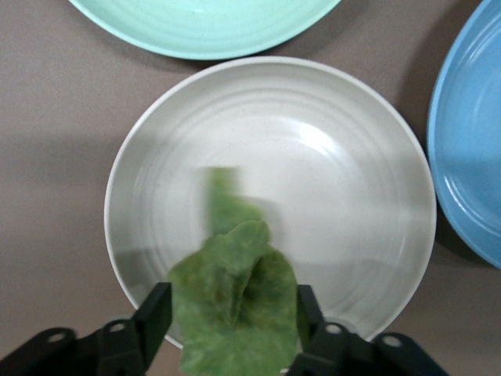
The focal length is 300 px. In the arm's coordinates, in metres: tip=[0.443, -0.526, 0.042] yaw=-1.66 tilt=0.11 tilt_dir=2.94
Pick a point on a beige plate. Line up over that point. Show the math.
Beige plate: pixel (337, 197)
Going straight down, the gripper lands at: (233, 306)
Offset right in the image ≈ 0.064 m
Offset up in the image ≈ 0.051 m
Image right, in the arm's axes = (cos(yaw), sin(yaw)) = (cos(-1.66), sin(-1.66)) = (-0.089, -0.996)
Image up, in the arm's axes = (-sin(yaw), cos(yaw)) = (0.996, -0.089)
Move = offset right · image right + offset up · image up = 0.064 · (-0.089, -0.996) + 0.051 · (0.996, -0.089) = (0.045, -0.068) m
Target = tip + move = (0.443, -0.526) + (0.045, -0.068) = (0.488, -0.594) m
Length of the move = √(0.045² + (-0.068)²) = 0.082 m
Lined up before moving (within 0.02 m)? 0.082 ≥ 0.02, so no
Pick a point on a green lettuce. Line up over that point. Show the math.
Green lettuce: pixel (236, 314)
Going straight down, the gripper lands at: (233, 306)
Offset right in the image ≈ 0.002 m
Offset up in the image ≈ 0.003 m
Image right, in the arm's axes = (cos(yaw), sin(yaw)) = (cos(-1.66), sin(-1.66)) = (-0.089, -0.996)
Image up, in the arm's axes = (-sin(yaw), cos(yaw)) = (0.996, -0.089)
Move = offset right · image right + offset up · image up = 0.002 · (-0.089, -0.996) + 0.003 · (0.996, -0.089) = (0.003, -0.002) m
Target = tip + move = (0.443, -0.526) + (0.003, -0.002) = (0.446, -0.528) m
Length of the move = √(0.003² + (-0.002)²) = 0.004 m
Lined up before moving (within 0.02 m)? 0.004 < 0.02, so yes
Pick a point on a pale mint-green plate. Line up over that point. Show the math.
Pale mint-green plate: pixel (204, 23)
Going straight down, the gripper lands at: (233, 306)
Offset right in the image ≈ -0.015 m
Offset up in the image ≈ 0.152 m
Image right, in the arm's axes = (cos(yaw), sin(yaw)) = (cos(-1.66), sin(-1.66)) = (-0.089, -0.996)
Image up, in the arm's axes = (-sin(yaw), cos(yaw)) = (0.996, -0.089)
Move = offset right · image right + offset up · image up = -0.015 · (-0.089, -0.996) + 0.152 · (0.996, -0.089) = (0.153, 0.001) m
Target = tip + move = (0.443, -0.526) + (0.153, 0.001) = (0.596, -0.525) m
Length of the move = √(0.153² + 0.001²) = 0.153 m
Lined up before moving (within 0.02 m)? 0.153 ≥ 0.02, so no
